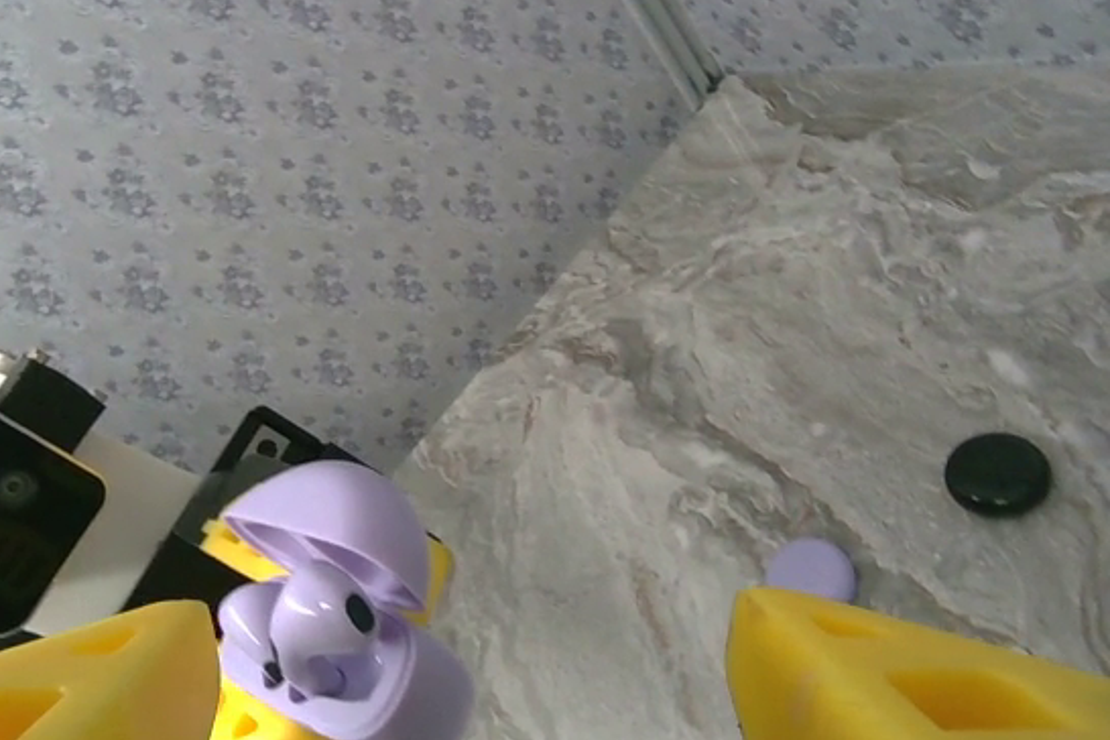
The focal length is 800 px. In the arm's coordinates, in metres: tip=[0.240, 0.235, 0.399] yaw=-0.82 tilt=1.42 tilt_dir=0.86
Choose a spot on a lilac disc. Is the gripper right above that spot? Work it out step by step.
Lilac disc: at (810, 566)
Spot straight below the gripper: below the image
Error right in the image ≈ -0.018 m
Error up in the image ≈ 0.227 m
Image right, in the arm's axes = (cos(yaw), sin(yaw)) = (cos(-0.82), sin(-0.82)) = (0.682, -0.731)
Image up, in the arm's axes = (-sin(yaw), cos(yaw)) = (0.731, 0.682)
Move = error right × image right + error up × image up = -0.018 × (0.682, -0.731) + 0.227 × (0.731, 0.682) = (0.154, 0.168) m
Goal = tip + move = (0.240, 0.235) + (0.154, 0.168) = (0.394, 0.403) m
Length of the move = √(0.154² + 0.168²) = 0.228 m
Lined up (within 0.02 m)? 0.228 ≥ 0.02, so no
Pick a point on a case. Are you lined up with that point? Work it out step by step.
Case: at (401, 684)
Spot straight below the gripper: below the image
Error right in the image ≈ -0.024 m
Error up in the image ≈ 0.007 m
Image right, in the arm's axes = (cos(yaw), sin(yaw)) = (cos(-0.82), sin(-0.82)) = (0.682, -0.731)
Image up, in the arm's axes = (-sin(yaw), cos(yaw)) = (0.731, 0.682)
Move = error right × image right + error up × image up = -0.024 × (0.682, -0.731) + 0.007 × (0.731, 0.682) = (-0.011, 0.022) m
Goal = tip + move = (0.240, 0.235) + (-0.011, 0.022) = (0.229, 0.257) m
Length of the move = √((-0.011)² + 0.022²) = 0.025 m
Lined up (within 0.02 m)? 0.025 ≥ 0.02, so no
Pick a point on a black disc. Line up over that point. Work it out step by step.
Black disc: at (999, 474)
Spot straight below the gripper: below the image
Error right in the image ≈ 0.092 m
Error up in the image ≈ 0.235 m
Image right, in the arm's axes = (cos(yaw), sin(yaw)) = (cos(-0.82), sin(-0.82)) = (0.682, -0.731)
Image up, in the arm's axes = (-sin(yaw), cos(yaw)) = (0.731, 0.682)
Move = error right × image right + error up × image up = 0.092 × (0.682, -0.731) + 0.235 × (0.731, 0.682) = (0.235, 0.093) m
Goal = tip + move = (0.240, 0.235) + (0.235, 0.093) = (0.475, 0.328) m
Length of the move = √(0.235² + 0.093²) = 0.253 m
Lined up already (within 0.02 m)? 0.253 ≥ 0.02, so no
